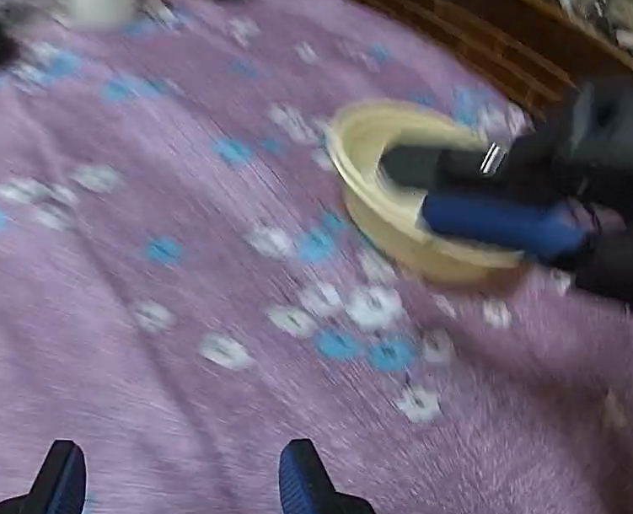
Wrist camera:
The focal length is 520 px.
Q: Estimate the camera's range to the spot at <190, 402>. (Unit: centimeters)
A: About 20.5 cm.
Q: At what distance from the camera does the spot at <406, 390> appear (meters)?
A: About 0.239 m.
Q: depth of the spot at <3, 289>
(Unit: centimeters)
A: About 21.8 cm.
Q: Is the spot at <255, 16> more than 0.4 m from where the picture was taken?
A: Yes.
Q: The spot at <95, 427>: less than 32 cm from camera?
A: Yes.
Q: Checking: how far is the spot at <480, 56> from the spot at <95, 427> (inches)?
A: About 44.4 in.
